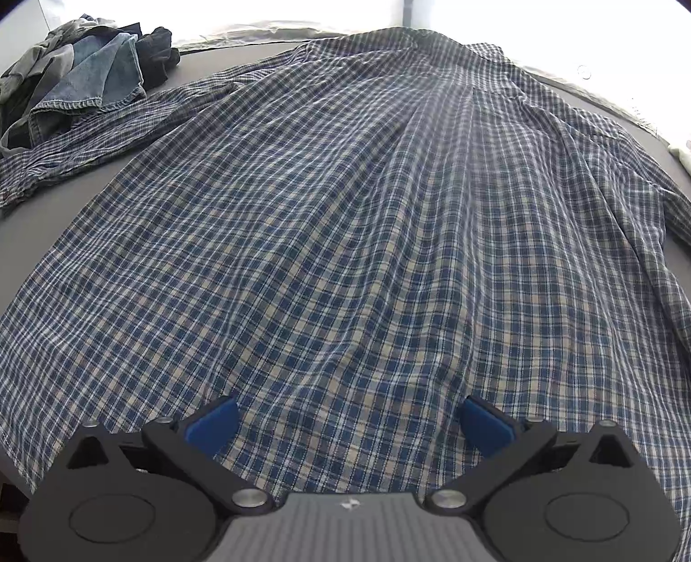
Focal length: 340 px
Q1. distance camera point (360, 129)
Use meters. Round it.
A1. The z-distance from the camera to point (360, 129) is 0.27 meters.

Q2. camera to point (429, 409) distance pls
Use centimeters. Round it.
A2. The range from the camera to point (429, 409) is 14 centimeters.

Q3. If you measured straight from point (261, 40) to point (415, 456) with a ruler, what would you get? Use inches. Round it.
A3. The Euclidean distance from point (261, 40) to point (415, 456) measures 29 inches.

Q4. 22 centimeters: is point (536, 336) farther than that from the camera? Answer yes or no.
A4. no

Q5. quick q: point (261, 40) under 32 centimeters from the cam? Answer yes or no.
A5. no

